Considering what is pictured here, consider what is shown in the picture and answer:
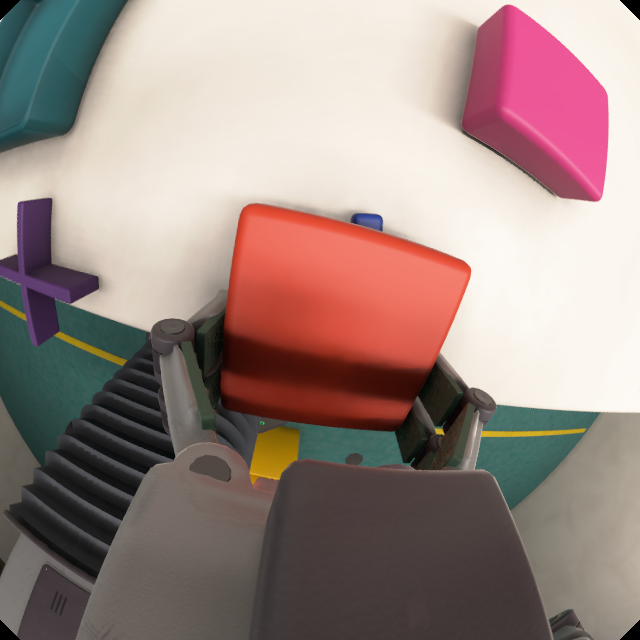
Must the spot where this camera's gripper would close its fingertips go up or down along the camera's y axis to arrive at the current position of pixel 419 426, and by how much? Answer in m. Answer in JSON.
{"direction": "down", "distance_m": 0.028}

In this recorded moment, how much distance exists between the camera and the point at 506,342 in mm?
153

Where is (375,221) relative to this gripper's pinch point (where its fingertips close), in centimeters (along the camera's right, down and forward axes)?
(2.3, -6.7, -2.4)

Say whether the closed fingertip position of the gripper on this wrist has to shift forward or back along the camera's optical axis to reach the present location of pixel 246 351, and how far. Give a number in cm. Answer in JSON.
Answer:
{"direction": "back", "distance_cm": 3.7}

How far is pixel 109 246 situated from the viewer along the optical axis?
0.12 m

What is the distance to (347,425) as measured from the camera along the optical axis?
4.58 inches

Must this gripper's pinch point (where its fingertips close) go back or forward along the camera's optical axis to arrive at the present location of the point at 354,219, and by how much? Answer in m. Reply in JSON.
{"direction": "back", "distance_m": 0.023}

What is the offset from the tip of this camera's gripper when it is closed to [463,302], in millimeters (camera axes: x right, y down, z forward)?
(84, -33, 7)

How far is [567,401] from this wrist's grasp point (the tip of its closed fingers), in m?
0.28

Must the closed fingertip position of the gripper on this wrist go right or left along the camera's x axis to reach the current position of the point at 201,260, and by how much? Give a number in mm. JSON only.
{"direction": "left", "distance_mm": 65}

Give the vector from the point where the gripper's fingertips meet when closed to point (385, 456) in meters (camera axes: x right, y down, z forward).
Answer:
(0.380, 0.773, 1.235)

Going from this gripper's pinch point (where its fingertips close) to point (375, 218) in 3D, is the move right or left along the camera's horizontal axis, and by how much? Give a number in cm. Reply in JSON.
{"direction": "right", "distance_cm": 2.3}

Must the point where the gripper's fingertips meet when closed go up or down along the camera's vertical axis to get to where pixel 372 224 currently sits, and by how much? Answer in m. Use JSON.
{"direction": "up", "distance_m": 0.065}

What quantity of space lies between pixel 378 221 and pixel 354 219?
0.035 ft

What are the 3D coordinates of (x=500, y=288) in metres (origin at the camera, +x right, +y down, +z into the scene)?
(0.112, -0.020, 0.137)

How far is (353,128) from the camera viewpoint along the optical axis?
4.11 inches

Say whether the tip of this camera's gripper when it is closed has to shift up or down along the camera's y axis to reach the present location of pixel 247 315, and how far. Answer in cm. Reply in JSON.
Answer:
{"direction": "up", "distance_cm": 2.4}

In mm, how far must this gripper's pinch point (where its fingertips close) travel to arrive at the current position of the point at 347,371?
32
